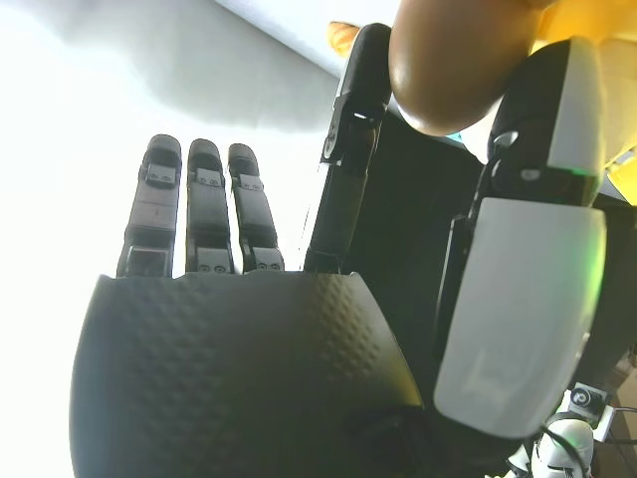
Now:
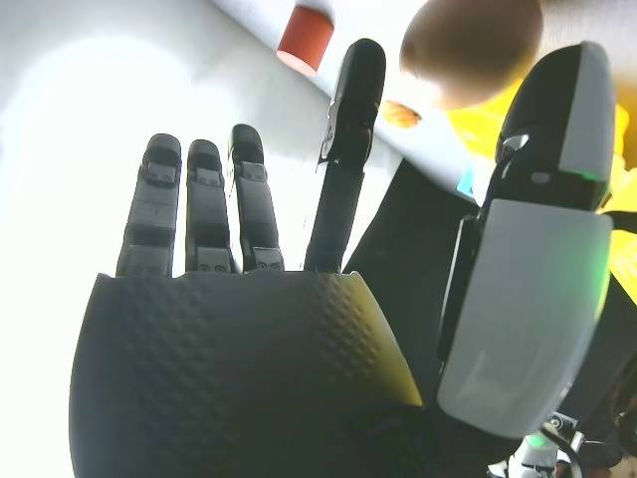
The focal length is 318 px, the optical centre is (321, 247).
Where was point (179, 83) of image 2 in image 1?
[83, 57]
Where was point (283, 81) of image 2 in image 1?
[217, 37]
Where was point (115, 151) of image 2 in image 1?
[18, 154]
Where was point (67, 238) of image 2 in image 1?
out of view
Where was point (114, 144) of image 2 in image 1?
[15, 146]
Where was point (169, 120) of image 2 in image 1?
[79, 106]
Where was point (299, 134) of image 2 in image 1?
[248, 100]
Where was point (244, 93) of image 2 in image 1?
[170, 58]
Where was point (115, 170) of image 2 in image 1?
[24, 177]
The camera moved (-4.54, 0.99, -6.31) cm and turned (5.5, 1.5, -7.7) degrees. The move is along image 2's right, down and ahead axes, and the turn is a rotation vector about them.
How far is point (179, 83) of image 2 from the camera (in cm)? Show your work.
In image 1: (83, 57)
Lens distortion: too large to triangulate
Estimated depth ≈ 36.9 cm
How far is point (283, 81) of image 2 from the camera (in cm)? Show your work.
In image 1: (217, 37)
Lens distortion: too large to triangulate
Estimated depth ≈ 44.8 cm
